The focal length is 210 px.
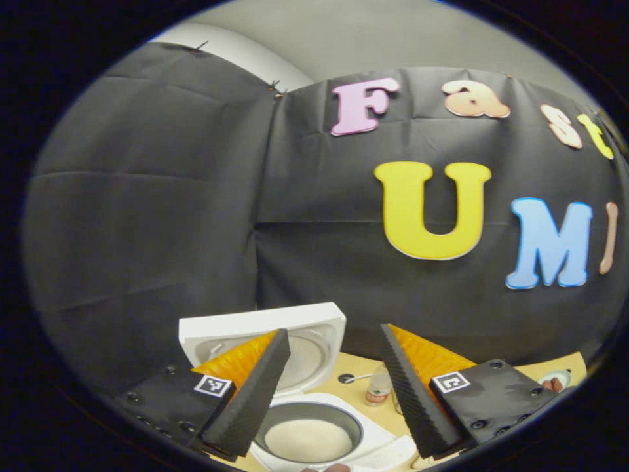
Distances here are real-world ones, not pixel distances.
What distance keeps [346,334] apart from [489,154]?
2.894ft

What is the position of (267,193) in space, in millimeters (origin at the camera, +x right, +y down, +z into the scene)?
(-201, -206, 855)

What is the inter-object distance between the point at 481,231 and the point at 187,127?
1.06m

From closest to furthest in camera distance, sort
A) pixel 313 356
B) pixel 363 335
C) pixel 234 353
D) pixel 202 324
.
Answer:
1. pixel 234 353
2. pixel 202 324
3. pixel 313 356
4. pixel 363 335

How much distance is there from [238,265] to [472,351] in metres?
0.95

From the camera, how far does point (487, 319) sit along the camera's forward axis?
1.444 ft

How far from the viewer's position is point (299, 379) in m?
0.32

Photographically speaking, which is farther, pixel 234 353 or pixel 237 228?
pixel 237 228

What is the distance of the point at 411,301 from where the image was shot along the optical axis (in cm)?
58.1

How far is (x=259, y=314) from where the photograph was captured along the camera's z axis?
254mm

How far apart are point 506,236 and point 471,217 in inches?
5.43

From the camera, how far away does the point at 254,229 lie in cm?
87.1

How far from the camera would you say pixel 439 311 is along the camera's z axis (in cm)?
53.3

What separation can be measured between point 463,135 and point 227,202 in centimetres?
88.1

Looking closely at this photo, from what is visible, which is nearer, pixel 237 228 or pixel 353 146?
pixel 353 146

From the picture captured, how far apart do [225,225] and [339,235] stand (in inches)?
16.68

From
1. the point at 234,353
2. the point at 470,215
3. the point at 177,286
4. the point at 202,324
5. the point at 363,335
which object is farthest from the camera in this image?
the point at 363,335

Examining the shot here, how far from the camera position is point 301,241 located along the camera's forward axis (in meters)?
0.77

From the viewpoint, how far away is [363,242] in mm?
654

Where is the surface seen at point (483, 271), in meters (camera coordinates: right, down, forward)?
(0.498, 0.117, 0.461)

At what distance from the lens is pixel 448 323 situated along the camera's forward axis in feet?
1.69

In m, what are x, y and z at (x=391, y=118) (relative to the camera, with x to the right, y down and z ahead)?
(0.264, -0.484, 0.602)

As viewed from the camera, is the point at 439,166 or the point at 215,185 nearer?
the point at 439,166
